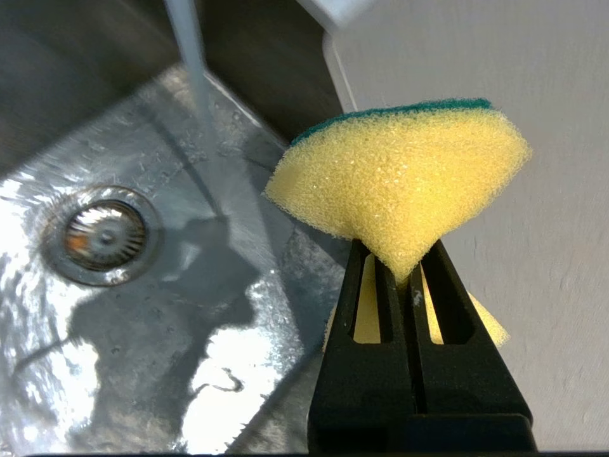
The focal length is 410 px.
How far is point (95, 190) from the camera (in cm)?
43.5
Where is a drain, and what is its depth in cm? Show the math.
Position in the image: (101, 237)
Opposite edges: (85, 283), (119, 187)
Apparent size = sqrt((119 - 85)^2 + (283 - 187)^2) = 102 px
True size: about 10.6 cm
Distance = focal length * true size / apparent size = 410 * 10.6 / 102 = 42.6 cm
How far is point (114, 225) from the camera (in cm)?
43.6
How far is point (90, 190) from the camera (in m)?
0.433
